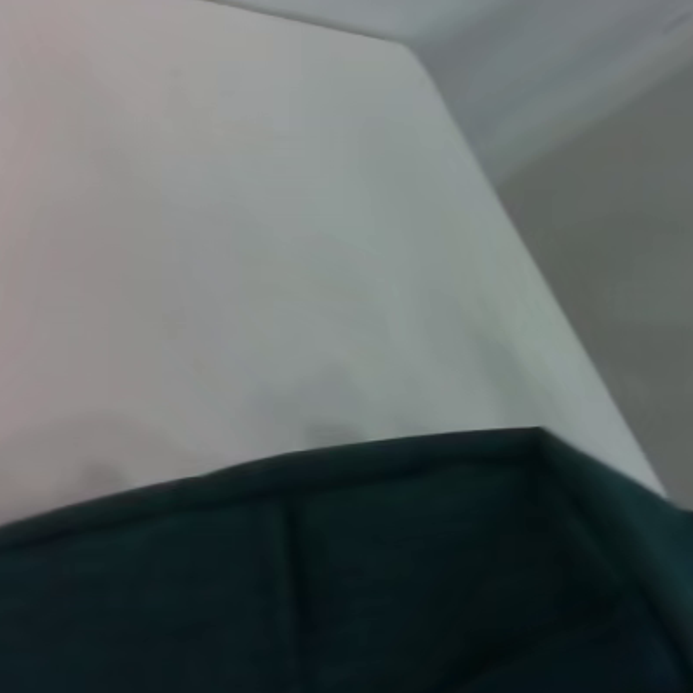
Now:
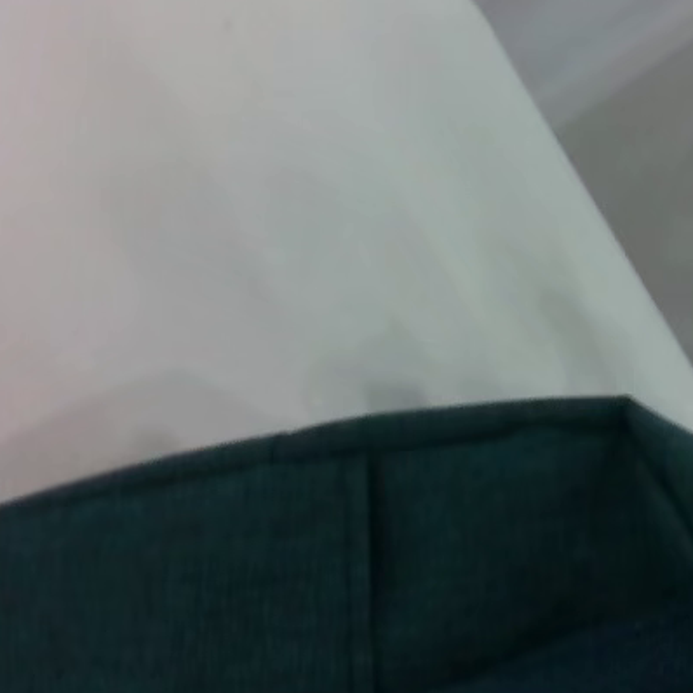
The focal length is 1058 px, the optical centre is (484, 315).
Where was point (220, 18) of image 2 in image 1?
[167, 63]
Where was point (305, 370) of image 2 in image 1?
[241, 406]
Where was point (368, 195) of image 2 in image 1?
[308, 239]
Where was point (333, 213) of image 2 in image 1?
[273, 254]
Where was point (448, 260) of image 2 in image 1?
[385, 304]
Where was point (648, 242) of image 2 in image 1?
[583, 295]
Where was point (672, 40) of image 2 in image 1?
[609, 101]
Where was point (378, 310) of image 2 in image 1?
[315, 351]
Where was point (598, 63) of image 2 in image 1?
[537, 120]
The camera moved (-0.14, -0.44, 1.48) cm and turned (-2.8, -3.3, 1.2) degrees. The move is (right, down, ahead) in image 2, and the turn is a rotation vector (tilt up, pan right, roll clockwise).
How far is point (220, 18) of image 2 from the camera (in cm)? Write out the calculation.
Same point in image 1: (167, 63)
Lens distortion: small
With the camera's turn undone = (167, 63) rotated by (2.8, 3.3, -1.2) degrees = (223, 18)
Parallax in x = 223 − 220 = 3 px, too small to triangulate
Depth ≈ 48.9 cm
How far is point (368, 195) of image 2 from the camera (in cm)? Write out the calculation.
Same point in image 1: (308, 239)
Lens distortion: small
With the camera's turn undone = (308, 239) rotated by (2.8, 3.3, -1.2) degrees = (367, 191)
Parallax in y = 191 − 195 = -4 px, too small to triangulate
Depth ≈ 52.2 cm
